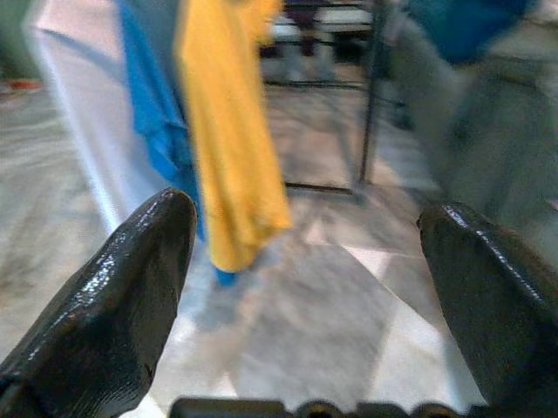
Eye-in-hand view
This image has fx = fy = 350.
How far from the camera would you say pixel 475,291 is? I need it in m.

That's 0.076 metres.

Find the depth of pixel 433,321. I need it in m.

It's 0.820 metres away.

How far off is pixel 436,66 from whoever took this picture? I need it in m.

That's 0.955 metres.

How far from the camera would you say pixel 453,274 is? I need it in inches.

Roughly 3.4 inches.

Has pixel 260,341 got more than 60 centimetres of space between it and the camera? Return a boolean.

true

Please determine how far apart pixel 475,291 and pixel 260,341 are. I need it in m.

roughly 0.805 metres

